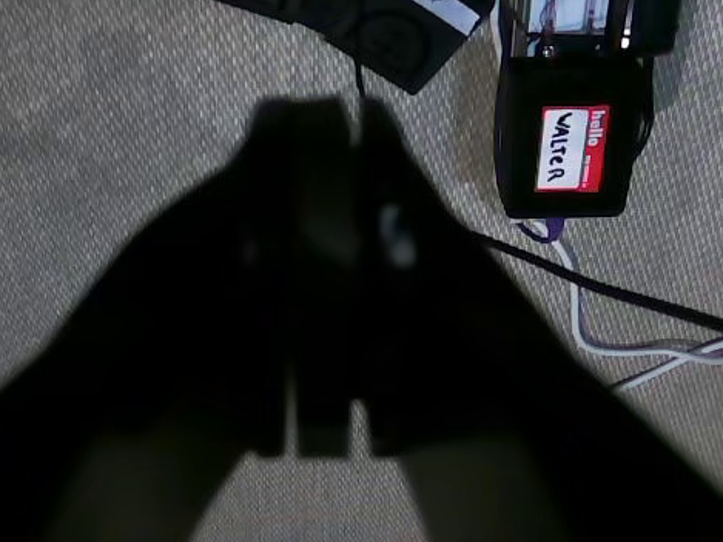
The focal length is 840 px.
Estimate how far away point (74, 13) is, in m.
0.693
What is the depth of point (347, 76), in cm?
70.9
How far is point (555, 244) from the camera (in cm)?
83.7
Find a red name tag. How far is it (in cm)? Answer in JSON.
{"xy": [571, 143], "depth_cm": 63.2}
